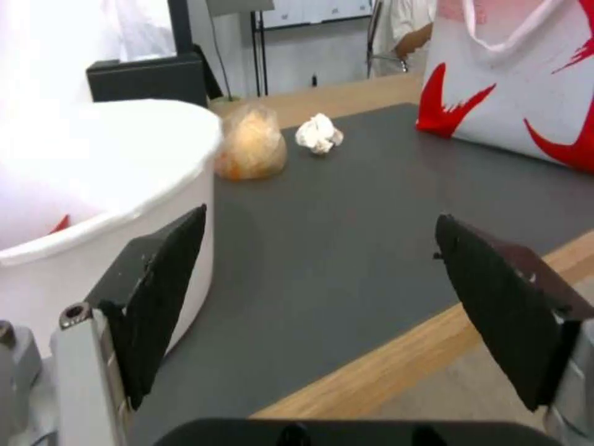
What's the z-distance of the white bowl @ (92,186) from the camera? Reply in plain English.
The z-distance from the camera to the white bowl @ (92,186) is 288 millimeters.
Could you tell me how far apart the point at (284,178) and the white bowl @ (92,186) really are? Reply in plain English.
Straight-line distance, the point at (284,178) to the white bowl @ (92,186): 206 millimeters.
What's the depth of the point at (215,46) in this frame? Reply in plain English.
The point at (215,46) is at a depth of 2950 millimeters.
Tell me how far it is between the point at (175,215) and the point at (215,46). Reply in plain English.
The point at (175,215) and the point at (215,46) are 3165 millimeters apart.
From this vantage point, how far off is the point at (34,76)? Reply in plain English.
The image puts the point at (34,76) at a depth of 600 millimeters.
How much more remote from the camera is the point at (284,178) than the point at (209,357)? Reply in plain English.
The distance from the camera to the point at (284,178) minus the distance to the point at (209,357) comes out to 193 millimeters.
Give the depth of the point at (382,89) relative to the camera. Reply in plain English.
The point at (382,89) is at a depth of 763 millimeters.
